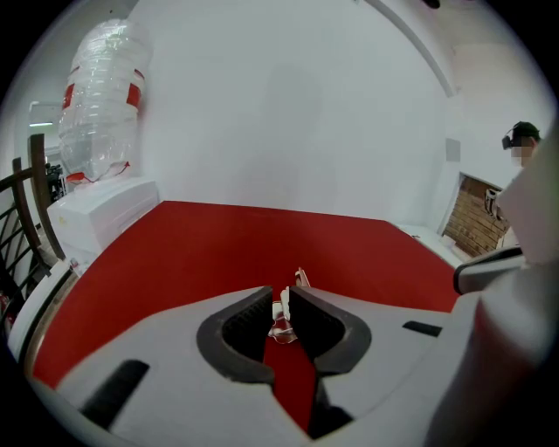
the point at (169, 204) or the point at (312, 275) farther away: the point at (169, 204)
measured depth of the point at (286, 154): 44.1 centimeters
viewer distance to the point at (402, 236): 54.0 centimeters
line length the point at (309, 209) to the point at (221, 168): 38.6 centimeters
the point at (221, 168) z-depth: 40.9 centimeters
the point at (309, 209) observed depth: 56.4 centimeters
